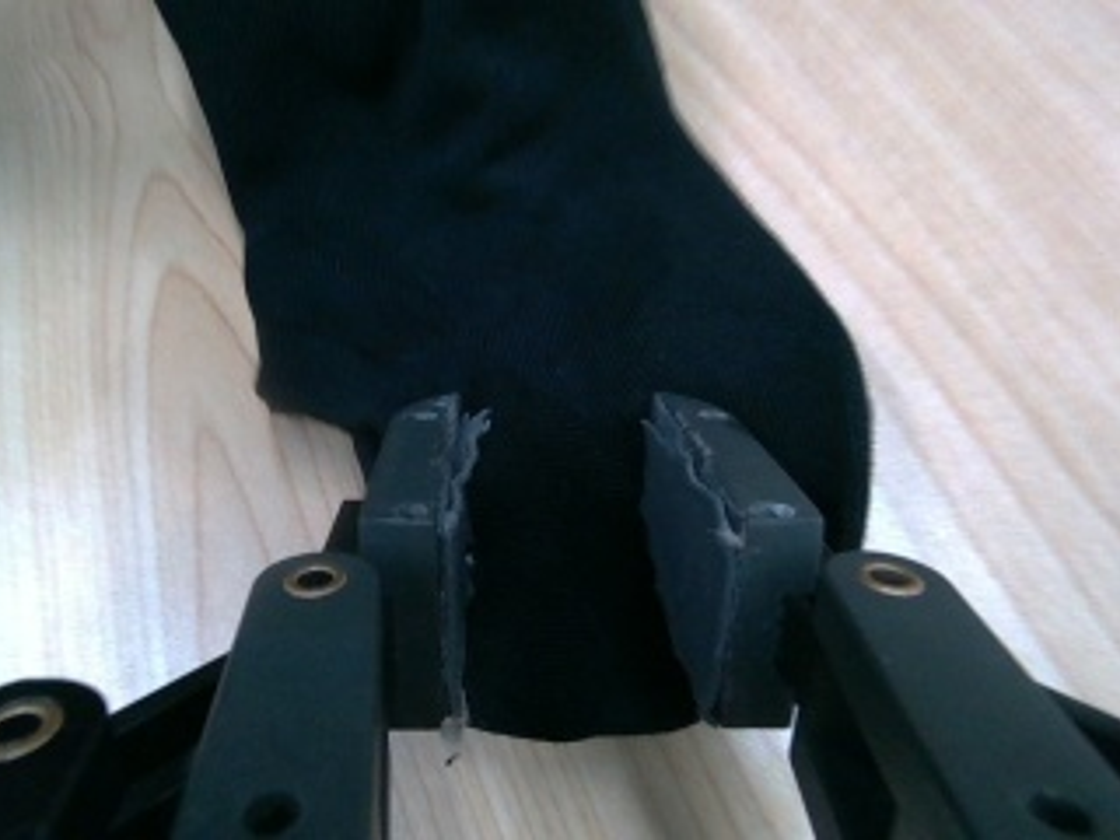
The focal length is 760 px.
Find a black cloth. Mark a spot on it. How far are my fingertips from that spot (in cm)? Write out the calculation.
Where the fingertips would meet: pixel (555, 463), depth ≈ 11.2 cm
Black cloth: pixel (509, 253), depth ≈ 12.2 cm
Ahead = object depth - fingertip depth = 12.2 - 11.2 = 1.0 cm
Right of the fingertips ≈ -0.7 cm
Down from the fingertips ≈ -3.3 cm
Total distance = √(ahead² + right² + down²) = √(1.0² + (-0.7)² + (-3.3)²) = 3.5 cm
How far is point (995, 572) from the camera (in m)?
0.110
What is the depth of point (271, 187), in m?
0.152
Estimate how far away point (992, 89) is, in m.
0.145
